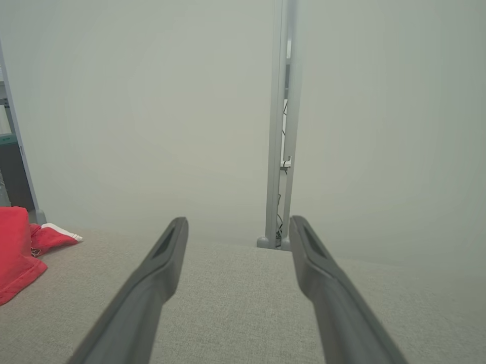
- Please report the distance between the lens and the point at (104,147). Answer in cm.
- The camera is 86.0 cm from the point at (104,147).
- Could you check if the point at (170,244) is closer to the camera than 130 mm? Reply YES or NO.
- YES
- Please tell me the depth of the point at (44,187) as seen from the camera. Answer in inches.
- 38.6 in from the camera.
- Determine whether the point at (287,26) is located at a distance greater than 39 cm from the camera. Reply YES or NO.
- YES
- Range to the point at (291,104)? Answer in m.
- It's roughly 0.691 m from the lens.
